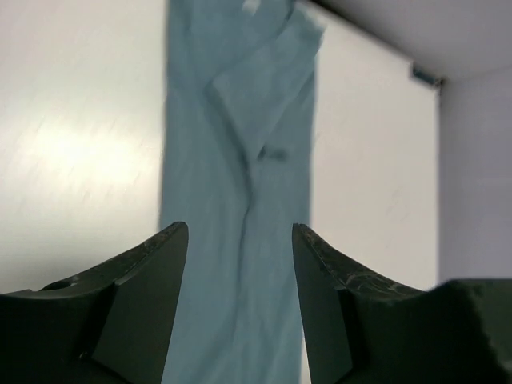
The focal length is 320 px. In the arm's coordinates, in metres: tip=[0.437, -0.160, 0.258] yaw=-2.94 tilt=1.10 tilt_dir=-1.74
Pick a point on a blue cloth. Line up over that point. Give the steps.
Blue cloth: at (241, 71)
Going straight down, the gripper lands at: (121, 226)
Error right in the picture ≈ 0.146 m
Error up in the picture ≈ 0.214 m
Picture right, in the arm's axes = (cos(yaw), sin(yaw)) = (cos(-2.94), sin(-2.94)) = (-0.980, -0.200)
Picture up, in the arm's axes = (-sin(yaw), cos(yaw)) = (0.200, -0.980)
Move = error right × picture right + error up × picture up = 0.146 × (-0.980, -0.200) + 0.214 × (0.200, -0.980) = (-0.100, -0.239) m
Target = tip + move = (0.437, -0.160) + (-0.100, -0.239) = (0.337, -0.399) m
Length of the move = √((-0.100)² + (-0.239)²) = 0.259 m
Lined up before moving (within 0.02 m)? 0.259 ≥ 0.02, so no
